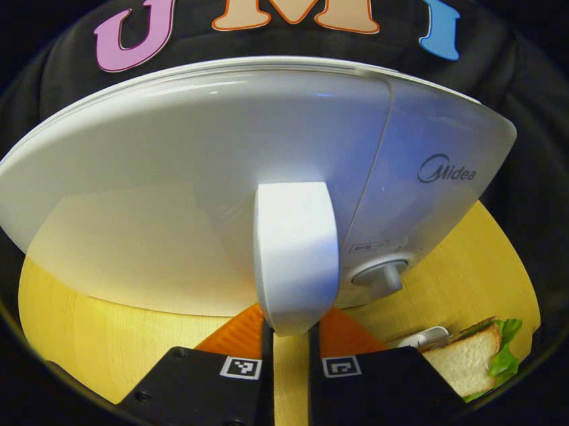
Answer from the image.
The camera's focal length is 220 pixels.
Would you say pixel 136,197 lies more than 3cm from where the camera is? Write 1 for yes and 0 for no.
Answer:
1
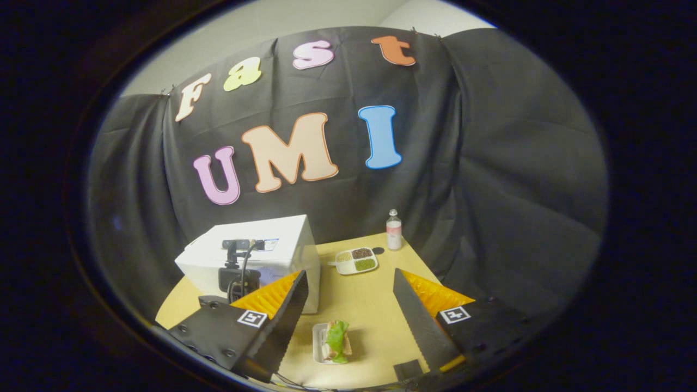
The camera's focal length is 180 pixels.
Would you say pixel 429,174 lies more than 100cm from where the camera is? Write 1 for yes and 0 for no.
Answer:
0
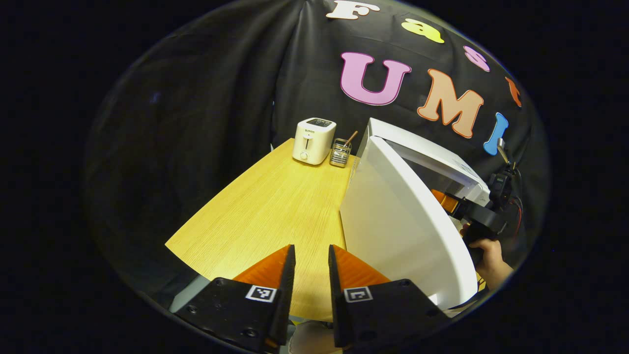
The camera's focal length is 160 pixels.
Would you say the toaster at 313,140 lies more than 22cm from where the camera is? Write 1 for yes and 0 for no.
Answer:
1
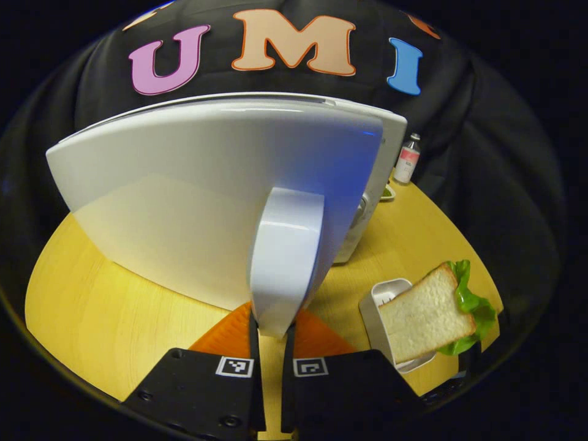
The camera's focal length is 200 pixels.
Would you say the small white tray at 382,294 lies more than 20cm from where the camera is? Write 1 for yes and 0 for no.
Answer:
1
